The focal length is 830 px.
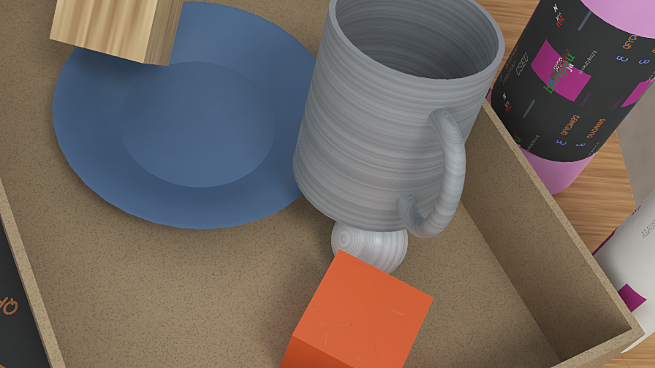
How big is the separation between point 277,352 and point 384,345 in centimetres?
7.1

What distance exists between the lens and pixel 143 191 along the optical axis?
465 millimetres

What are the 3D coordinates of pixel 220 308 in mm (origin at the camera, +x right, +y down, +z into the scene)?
(-58, 67, 450)

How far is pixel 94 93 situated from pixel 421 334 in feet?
0.780

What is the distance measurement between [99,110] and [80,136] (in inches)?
1.01

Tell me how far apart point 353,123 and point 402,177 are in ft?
0.130

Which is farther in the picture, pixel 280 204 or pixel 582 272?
pixel 280 204

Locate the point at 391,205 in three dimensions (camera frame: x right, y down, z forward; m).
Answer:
(0.033, 0.011, 0.425)

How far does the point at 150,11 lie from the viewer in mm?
444

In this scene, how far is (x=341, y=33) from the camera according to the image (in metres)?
0.378

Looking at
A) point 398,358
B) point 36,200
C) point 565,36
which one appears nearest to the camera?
point 398,358

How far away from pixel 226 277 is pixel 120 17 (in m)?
0.152

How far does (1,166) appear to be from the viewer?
1.547ft

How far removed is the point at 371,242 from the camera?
442mm

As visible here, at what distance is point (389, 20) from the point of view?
44.1 centimetres

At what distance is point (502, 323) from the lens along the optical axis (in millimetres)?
475

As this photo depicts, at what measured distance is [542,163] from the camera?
0.498m

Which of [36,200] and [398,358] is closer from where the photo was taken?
[398,358]

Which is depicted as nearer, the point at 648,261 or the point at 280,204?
the point at 648,261

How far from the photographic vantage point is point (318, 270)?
47.2 cm

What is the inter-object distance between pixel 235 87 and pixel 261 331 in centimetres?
16.2

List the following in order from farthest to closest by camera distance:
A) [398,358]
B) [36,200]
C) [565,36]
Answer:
[36,200], [565,36], [398,358]

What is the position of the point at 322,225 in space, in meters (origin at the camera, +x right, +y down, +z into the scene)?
(-0.003, 0.024, 0.488)
